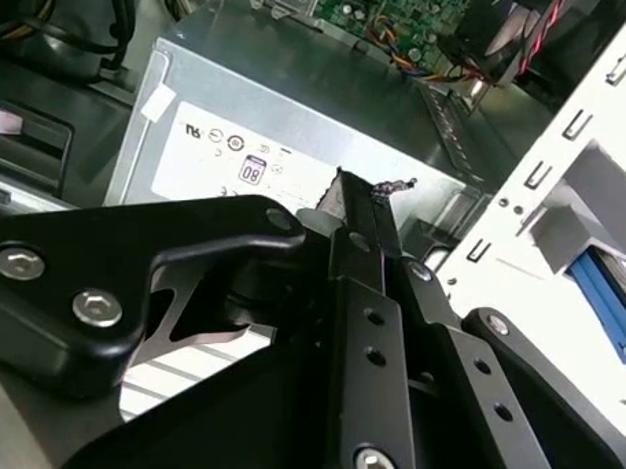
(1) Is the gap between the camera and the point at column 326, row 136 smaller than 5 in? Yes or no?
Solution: no
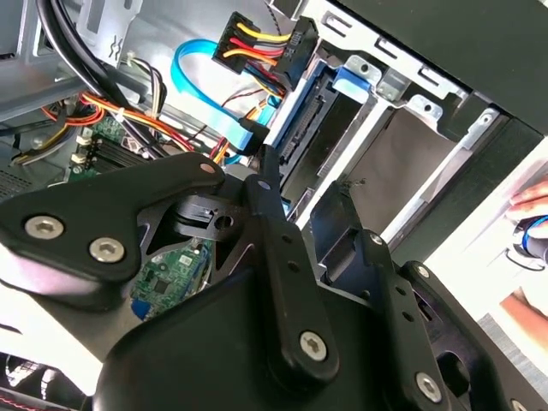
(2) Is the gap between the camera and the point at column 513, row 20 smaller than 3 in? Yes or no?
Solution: no
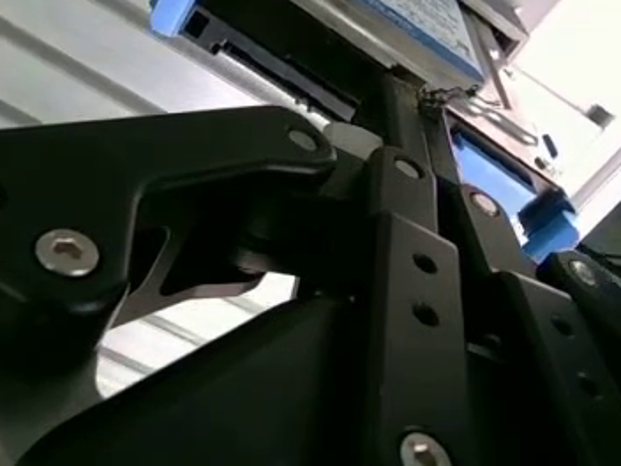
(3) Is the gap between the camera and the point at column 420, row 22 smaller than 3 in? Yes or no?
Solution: no
